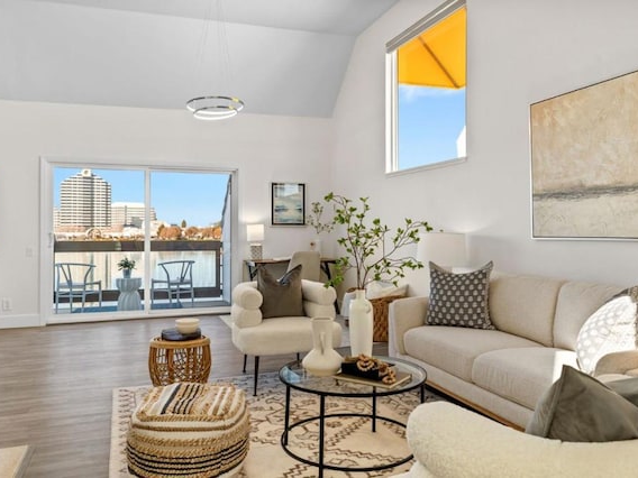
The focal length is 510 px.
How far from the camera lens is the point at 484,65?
14.6 feet

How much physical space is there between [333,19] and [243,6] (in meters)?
1.13

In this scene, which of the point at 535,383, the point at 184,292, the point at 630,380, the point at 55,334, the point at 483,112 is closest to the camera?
the point at 630,380

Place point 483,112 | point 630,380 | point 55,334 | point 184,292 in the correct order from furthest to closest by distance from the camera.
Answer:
point 184,292
point 55,334
point 483,112
point 630,380

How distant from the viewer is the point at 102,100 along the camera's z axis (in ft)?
21.9

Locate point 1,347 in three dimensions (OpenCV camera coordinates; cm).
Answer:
(-325, 111, 521)

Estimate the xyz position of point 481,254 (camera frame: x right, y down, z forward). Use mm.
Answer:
(1404, 131, 4483)

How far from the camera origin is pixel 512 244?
414cm

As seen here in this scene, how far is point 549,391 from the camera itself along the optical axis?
3.79 ft

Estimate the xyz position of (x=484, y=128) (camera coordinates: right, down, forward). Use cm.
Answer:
(142, -95, 445)

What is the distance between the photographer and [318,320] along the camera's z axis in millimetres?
2627

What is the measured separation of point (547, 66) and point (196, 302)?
5.41 meters

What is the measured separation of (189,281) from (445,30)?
4655 millimetres

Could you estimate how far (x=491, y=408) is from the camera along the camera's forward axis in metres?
2.89

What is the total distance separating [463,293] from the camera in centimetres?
370

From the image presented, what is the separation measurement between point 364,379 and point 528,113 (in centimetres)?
259

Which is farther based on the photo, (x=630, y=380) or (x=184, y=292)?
(x=184, y=292)

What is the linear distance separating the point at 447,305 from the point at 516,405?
1090mm

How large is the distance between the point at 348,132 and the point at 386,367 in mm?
5108

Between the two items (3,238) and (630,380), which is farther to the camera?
(3,238)

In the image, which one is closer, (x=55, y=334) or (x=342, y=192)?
(x=55, y=334)

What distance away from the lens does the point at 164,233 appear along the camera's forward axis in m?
7.17

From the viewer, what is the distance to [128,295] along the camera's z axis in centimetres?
700
